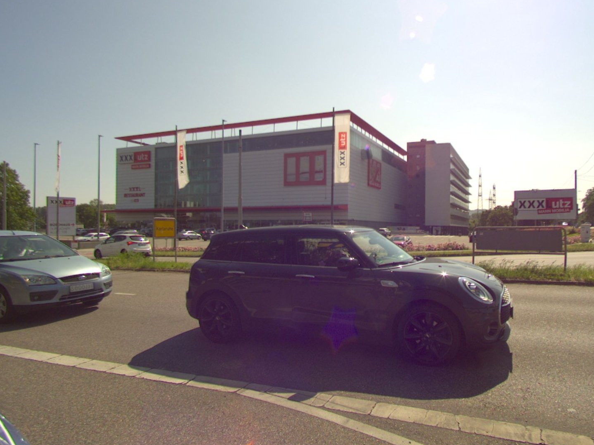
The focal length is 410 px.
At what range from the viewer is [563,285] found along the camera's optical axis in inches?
331

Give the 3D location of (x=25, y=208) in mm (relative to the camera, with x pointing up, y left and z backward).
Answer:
(1614, 32450, -52865)

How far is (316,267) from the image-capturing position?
16.3 feet

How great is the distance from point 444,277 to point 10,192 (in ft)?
196

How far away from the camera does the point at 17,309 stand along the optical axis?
22.8 ft

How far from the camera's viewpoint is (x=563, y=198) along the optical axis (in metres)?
55.9

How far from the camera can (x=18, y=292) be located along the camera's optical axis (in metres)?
6.93

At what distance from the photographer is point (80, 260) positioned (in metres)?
8.13

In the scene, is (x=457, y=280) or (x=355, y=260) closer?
(x=457, y=280)

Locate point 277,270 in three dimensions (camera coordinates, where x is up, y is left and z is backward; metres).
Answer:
(-0.55, 0.21, -4.89)

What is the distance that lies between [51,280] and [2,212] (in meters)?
53.8

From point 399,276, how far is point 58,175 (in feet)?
161

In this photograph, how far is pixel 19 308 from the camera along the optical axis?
6.87 m

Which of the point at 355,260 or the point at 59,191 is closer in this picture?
the point at 355,260

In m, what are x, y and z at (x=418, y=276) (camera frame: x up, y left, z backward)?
(-0.54, -1.25, -4.14)

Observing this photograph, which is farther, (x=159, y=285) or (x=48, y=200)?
(x=48, y=200)

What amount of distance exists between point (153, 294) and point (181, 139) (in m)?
30.7

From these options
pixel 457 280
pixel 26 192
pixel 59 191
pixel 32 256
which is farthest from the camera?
pixel 26 192

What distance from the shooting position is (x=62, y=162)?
45.4 m

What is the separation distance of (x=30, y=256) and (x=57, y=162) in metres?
42.6

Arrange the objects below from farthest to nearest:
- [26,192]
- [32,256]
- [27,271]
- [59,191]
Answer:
1. [26,192]
2. [59,191]
3. [32,256]
4. [27,271]

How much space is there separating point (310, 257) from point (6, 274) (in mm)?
5239

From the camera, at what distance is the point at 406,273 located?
13.9ft
